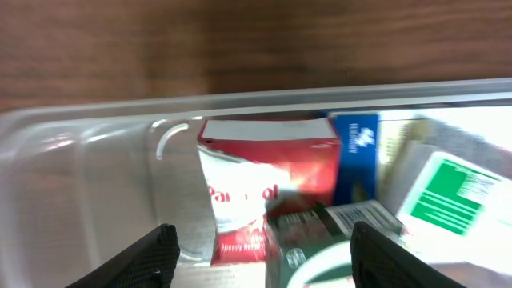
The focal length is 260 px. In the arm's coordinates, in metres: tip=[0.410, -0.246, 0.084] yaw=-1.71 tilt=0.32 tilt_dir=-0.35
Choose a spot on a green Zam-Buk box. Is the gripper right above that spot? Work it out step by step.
Green Zam-Buk box: at (308, 252)
Spot straight below the gripper: (251, 200)
Error right in the picture ≈ 0.024 m
Error up in the picture ≈ -0.016 m
Picture right, in the arm's axes = (cos(yaw), sin(yaw)) = (cos(-1.71), sin(-1.71)) = (-0.139, -0.990)
Picture up, in the arm's axes = (-sin(yaw), cos(yaw)) = (0.990, -0.139)
Move = error right × picture right + error up × picture up = 0.024 × (-0.139, -0.990) + (-0.016) × (0.990, -0.139) = (-0.019, -0.022) m
Target = tip + move = (0.410, -0.246) + (-0.019, -0.022) = (0.391, -0.268) m
Length of the move = √((-0.019)² + (-0.022)²) = 0.029 m
Lined up (within 0.02 m)? 0.029 ≥ 0.02, so no
